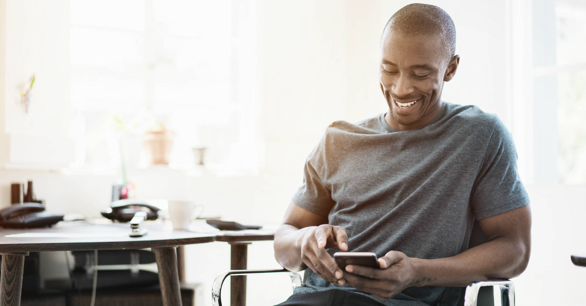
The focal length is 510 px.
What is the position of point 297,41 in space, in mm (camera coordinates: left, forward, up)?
(-32, 3439, 758)

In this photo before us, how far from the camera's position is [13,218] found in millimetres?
1828

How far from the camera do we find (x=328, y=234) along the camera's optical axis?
1177 mm

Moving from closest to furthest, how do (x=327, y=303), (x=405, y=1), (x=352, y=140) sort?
(x=327, y=303) → (x=352, y=140) → (x=405, y=1)

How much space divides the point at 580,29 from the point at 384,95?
156 centimetres

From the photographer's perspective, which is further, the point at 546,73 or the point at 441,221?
the point at 546,73

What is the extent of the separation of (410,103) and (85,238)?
0.99m

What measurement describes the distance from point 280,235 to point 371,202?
27 cm

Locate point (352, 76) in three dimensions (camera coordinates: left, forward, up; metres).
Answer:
(-0.41, 3.53, 0.54)

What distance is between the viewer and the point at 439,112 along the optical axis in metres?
1.47

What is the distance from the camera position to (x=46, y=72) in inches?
108

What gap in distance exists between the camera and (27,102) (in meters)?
2.58

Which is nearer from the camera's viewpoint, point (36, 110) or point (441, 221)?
point (441, 221)

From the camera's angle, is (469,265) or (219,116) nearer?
(469,265)

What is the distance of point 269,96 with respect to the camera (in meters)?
3.36

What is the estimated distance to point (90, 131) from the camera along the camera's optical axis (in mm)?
3174

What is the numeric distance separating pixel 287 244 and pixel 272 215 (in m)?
1.97

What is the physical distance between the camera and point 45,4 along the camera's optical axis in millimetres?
2736

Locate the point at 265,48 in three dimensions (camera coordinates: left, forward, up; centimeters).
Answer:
(18, 336, 69)

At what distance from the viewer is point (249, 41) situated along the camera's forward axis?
11.3ft

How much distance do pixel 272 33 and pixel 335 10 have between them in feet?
1.70

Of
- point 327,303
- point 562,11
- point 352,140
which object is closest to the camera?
point 327,303

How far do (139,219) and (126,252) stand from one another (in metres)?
1.25
